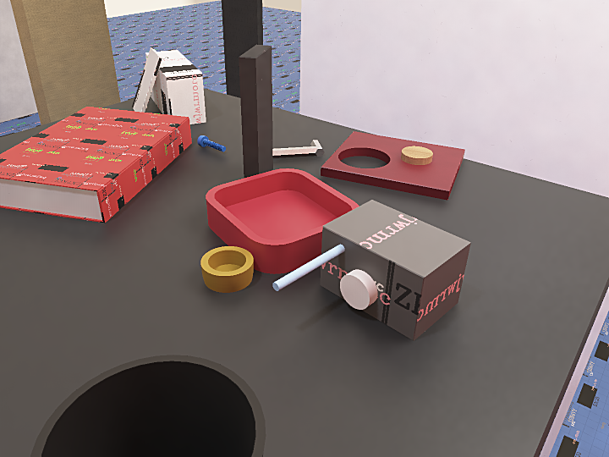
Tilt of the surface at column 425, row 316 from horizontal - 90°
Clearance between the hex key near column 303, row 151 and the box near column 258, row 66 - 2cm
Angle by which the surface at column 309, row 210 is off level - 0°
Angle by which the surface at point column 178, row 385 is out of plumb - 7°
